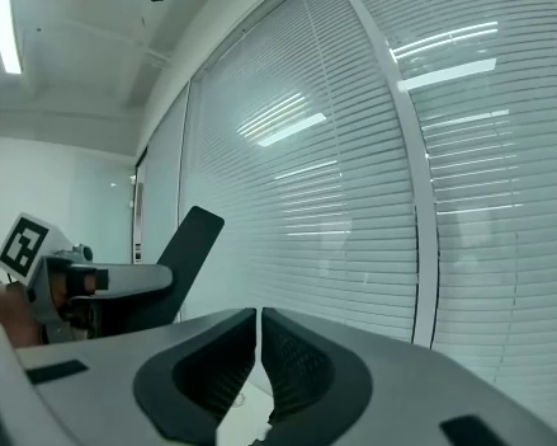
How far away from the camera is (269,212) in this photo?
0.574 metres

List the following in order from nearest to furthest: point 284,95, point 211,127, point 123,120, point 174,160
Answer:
point 284,95 → point 211,127 → point 174,160 → point 123,120

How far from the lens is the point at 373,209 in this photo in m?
0.385

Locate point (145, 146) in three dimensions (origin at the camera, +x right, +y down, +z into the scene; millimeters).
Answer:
(-1537, -886, 1842)

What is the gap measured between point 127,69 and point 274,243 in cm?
290.9

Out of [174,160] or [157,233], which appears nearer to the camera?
[174,160]

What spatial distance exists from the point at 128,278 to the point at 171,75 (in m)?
2.115

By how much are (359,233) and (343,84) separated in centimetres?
37.7

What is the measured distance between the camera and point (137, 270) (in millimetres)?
152

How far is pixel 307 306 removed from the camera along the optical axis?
18.86 inches

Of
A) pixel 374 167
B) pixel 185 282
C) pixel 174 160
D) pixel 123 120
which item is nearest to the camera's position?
pixel 185 282

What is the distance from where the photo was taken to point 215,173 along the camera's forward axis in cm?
77.7

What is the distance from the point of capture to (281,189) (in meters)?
0.548

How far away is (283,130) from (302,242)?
0.337 metres

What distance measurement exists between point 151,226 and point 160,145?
695 mm

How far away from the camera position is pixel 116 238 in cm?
214.0

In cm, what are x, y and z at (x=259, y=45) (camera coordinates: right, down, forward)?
(-7.1, -76.5, 64.3)

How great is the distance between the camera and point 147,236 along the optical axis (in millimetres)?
1465

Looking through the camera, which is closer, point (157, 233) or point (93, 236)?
point (157, 233)

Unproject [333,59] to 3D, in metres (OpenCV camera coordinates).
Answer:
(0.160, -0.457, 0.432)

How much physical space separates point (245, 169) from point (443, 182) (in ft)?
1.849

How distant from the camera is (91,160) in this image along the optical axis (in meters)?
1.896

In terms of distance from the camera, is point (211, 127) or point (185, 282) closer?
point (185, 282)
